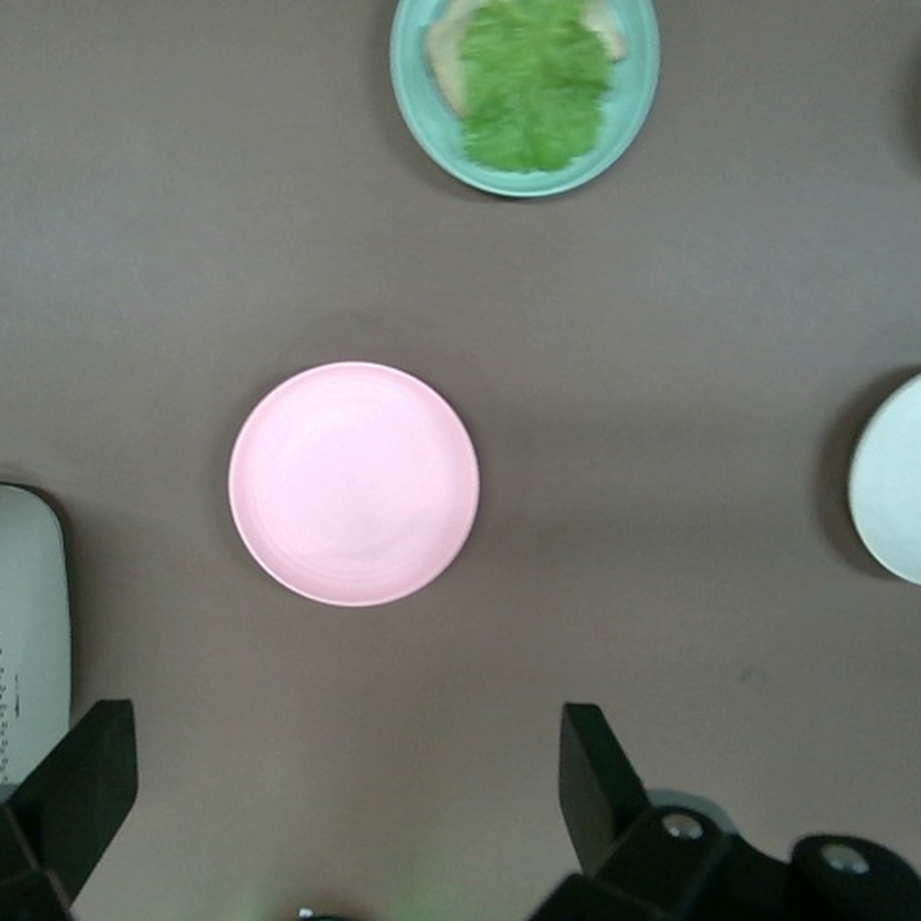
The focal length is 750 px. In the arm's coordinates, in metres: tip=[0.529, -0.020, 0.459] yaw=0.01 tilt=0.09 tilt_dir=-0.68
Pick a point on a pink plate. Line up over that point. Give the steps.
Pink plate: at (355, 461)
Where the gripper would land: (343, 467)
Error right in the picture ≈ 0.010 m
Error up in the picture ≈ 0.004 m
Picture right, in the arm's axes = (cos(yaw), sin(yaw)) = (cos(0.01), sin(0.01)) = (1.000, 0.010)
Picture up, in the arm's axes = (-sin(yaw), cos(yaw)) = (-0.010, 1.000)
Move = error right × picture right + error up × picture up = 0.010 × (1.000, 0.010) + 0.004 × (-0.010, 1.000) = (0.010, 0.004) m
New position = tip + move = (0.529, -0.020) + (0.010, 0.004) = (0.539, -0.016) m
Length of the move = √(0.010² + 0.004²) = 0.011 m
Lined up before moving (within 0.02 m)? 0.011 < 0.02, so yes
